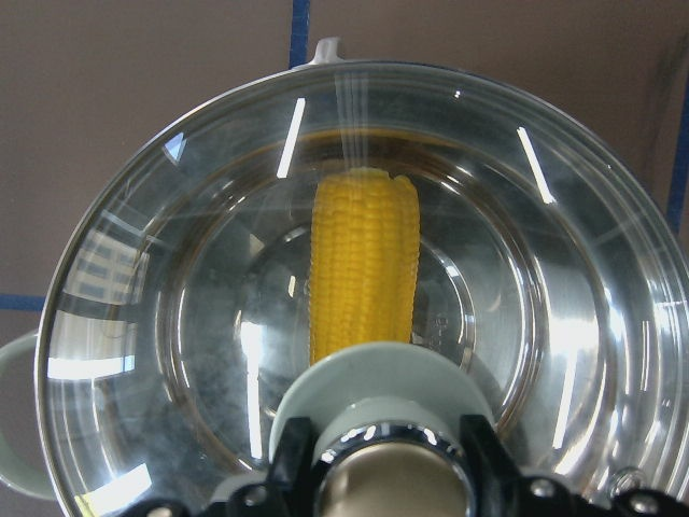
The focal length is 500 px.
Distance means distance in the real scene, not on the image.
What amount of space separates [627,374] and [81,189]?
305 mm

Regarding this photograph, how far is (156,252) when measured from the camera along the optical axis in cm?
21.0

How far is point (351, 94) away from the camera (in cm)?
17.5

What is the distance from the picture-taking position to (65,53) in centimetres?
29.1

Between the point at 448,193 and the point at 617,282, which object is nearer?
the point at 617,282

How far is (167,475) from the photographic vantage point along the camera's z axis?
0.21 meters

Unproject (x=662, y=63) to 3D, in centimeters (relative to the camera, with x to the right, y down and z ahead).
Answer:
(18.8, -11.6, 29.9)

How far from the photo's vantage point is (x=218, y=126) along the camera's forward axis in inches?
6.80

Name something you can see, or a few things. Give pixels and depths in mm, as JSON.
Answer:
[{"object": "lid", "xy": [517, 270], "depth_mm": 252}]

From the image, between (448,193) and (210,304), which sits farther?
(210,304)

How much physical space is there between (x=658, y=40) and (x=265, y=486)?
1.081ft

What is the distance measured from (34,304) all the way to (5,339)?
0.102 ft

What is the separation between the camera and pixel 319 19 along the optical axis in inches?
11.49

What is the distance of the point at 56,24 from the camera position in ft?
0.95

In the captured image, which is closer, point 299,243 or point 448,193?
point 448,193

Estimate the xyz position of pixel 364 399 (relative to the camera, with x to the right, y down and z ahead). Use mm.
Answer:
(4, 40, 137)

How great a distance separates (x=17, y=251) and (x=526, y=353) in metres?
0.31

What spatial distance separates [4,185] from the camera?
0.988 feet
